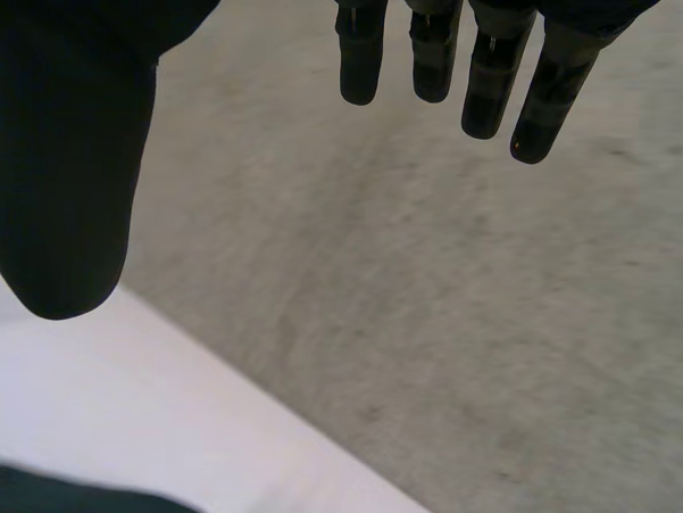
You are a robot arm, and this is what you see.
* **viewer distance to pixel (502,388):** 620 millimeters
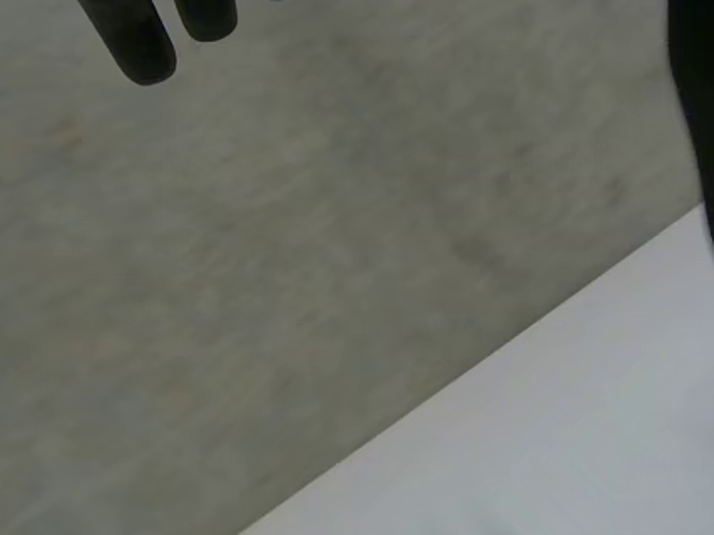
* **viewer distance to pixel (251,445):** 666 millimeters
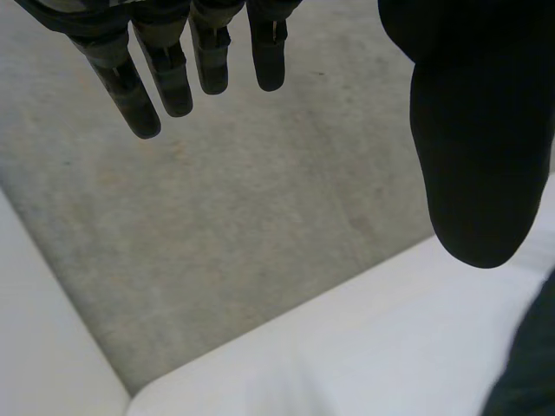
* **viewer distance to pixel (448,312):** 521 millimeters
